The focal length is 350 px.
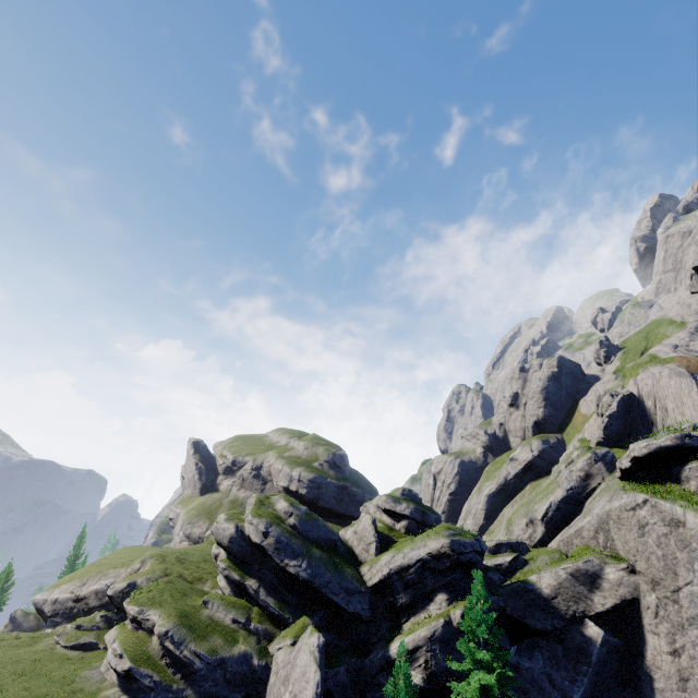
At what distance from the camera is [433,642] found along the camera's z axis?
28625mm

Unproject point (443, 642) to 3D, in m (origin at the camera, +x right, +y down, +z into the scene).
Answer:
(7.73, 24.09, 28.61)

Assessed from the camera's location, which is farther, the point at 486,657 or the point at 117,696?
the point at 117,696

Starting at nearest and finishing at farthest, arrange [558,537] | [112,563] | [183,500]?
[558,537] → [112,563] → [183,500]

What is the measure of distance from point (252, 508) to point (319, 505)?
22893 millimetres

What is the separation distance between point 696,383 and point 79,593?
86.4 m

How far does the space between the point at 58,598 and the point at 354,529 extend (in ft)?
121

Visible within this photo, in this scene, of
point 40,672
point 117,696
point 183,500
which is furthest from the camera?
point 183,500

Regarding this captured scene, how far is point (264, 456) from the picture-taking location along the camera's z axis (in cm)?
6850

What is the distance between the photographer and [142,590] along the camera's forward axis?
34.0m

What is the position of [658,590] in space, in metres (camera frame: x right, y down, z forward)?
(25.36, 19.81, 28.62)

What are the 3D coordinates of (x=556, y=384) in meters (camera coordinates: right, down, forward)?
(45.36, 7.74, 76.19)

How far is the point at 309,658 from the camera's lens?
26.0 meters

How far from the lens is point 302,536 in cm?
3622

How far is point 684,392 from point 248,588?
209ft

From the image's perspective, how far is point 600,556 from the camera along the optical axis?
3234cm

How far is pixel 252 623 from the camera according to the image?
105 ft

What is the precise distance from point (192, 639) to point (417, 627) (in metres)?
18.9

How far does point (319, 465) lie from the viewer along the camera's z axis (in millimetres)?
64688

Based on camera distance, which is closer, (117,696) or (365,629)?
(117,696)

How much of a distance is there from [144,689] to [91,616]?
1544 cm

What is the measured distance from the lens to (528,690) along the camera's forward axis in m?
30.7

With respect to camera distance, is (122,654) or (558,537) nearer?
(122,654)
